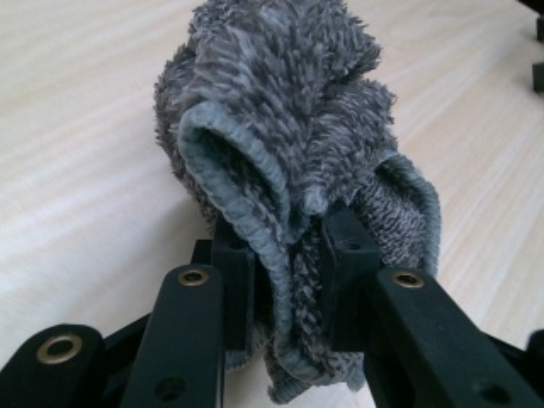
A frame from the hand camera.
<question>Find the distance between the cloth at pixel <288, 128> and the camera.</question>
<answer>82 mm</answer>
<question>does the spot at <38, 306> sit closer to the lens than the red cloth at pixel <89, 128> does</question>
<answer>I can't spot any red cloth.</answer>
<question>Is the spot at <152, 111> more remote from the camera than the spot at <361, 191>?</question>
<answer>Yes</answer>
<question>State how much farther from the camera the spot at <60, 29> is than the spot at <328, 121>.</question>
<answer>109 mm</answer>
